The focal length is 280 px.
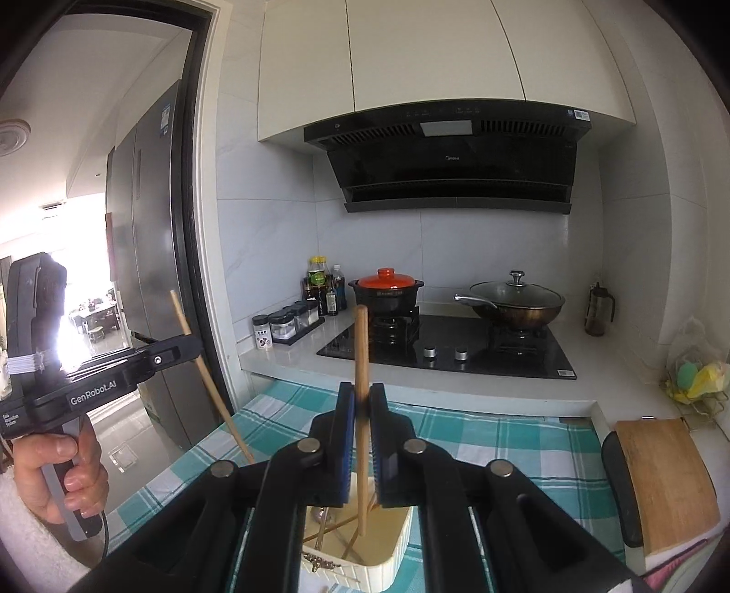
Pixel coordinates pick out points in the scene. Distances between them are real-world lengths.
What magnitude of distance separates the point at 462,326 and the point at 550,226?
1.765 ft

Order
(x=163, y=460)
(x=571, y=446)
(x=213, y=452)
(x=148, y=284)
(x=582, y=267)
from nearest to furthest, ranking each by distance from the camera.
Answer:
(x=571, y=446) < (x=213, y=452) < (x=582, y=267) < (x=148, y=284) < (x=163, y=460)

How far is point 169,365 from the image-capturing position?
0.533 feet

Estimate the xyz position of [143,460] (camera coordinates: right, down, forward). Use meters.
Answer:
(-1.409, 0.945, 1.240)

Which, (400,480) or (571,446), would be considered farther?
(571,446)

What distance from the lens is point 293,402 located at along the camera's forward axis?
695 millimetres

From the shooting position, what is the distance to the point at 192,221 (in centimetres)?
67.6

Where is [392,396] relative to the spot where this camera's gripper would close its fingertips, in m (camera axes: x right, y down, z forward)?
(0.078, 0.159, 0.530)

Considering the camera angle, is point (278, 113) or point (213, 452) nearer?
point (213, 452)

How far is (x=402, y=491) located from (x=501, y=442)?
54.9 centimetres

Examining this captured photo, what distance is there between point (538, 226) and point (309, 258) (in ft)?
3.19

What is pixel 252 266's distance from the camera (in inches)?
35.19

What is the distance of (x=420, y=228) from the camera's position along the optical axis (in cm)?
107.9

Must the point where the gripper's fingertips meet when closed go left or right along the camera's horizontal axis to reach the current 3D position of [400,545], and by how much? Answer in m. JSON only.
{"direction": "right", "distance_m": 0.045}

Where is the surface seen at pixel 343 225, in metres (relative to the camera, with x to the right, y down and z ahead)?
(-0.070, -0.401, 1.200)

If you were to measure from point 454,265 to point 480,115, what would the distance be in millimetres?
613

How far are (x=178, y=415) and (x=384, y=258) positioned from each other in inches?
50.92

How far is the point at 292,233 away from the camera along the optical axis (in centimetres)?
108.2

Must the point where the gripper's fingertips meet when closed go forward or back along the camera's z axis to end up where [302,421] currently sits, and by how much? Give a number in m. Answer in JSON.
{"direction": "forward", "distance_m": 0.493}

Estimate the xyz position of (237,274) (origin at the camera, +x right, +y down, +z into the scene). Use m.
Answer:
(-0.391, -0.131, 0.831)

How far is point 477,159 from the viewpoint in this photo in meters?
0.76

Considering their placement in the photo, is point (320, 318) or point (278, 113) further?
point (320, 318)

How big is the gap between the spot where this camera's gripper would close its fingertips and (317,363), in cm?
67.4

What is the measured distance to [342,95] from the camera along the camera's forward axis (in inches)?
25.93

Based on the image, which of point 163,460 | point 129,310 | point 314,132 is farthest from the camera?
point 163,460

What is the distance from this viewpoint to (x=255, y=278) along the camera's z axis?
911 mm

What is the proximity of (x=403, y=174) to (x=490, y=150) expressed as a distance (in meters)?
0.32
